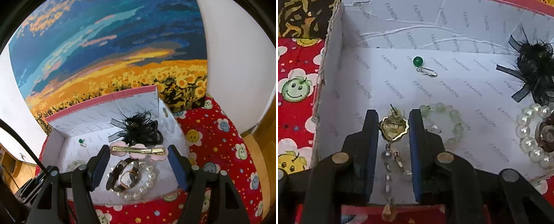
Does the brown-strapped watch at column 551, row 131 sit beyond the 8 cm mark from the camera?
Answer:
Yes
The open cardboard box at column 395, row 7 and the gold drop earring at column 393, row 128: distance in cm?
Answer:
Approximately 11.5 cm
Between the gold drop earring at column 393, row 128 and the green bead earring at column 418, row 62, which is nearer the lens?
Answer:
The gold drop earring
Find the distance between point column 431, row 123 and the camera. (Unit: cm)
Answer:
Approximately 17.0 cm
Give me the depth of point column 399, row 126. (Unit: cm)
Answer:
Approximately 12.6 cm
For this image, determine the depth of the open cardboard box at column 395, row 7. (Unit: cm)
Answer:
Approximately 17.4 cm
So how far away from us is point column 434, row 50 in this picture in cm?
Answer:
Approximately 22.7 cm
